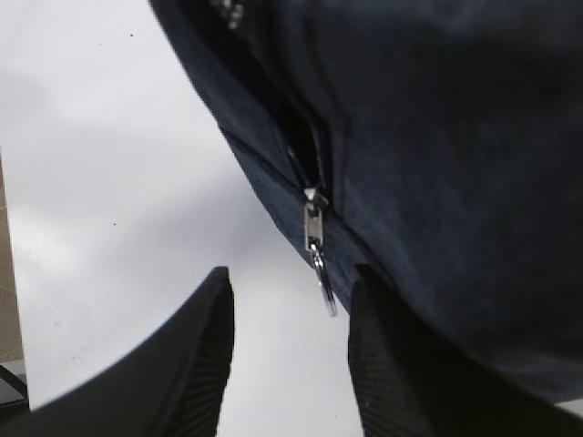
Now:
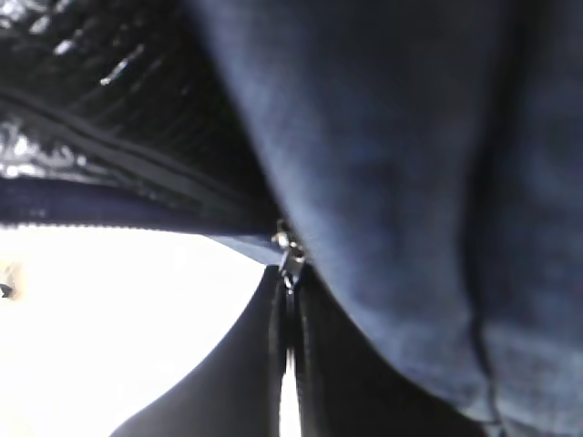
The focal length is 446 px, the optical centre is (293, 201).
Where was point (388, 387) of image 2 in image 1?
on the gripper
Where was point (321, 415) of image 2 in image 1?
on the gripper
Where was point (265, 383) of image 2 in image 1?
on the gripper
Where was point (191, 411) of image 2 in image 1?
on the gripper
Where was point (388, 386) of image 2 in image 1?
on the gripper
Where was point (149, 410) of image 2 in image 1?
on the gripper
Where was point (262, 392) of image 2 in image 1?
on the gripper
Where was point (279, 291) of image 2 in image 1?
on the gripper
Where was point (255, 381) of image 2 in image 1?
on the gripper
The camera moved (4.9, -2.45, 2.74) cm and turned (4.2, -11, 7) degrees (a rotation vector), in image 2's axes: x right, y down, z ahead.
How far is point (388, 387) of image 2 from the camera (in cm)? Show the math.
In image 1: it moves with the camera, so can't triangulate
Depth by eye ≈ 6.7 cm
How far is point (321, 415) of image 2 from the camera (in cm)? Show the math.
In image 1: it moves with the camera, so can't triangulate
Depth by eye ≈ 5.9 cm
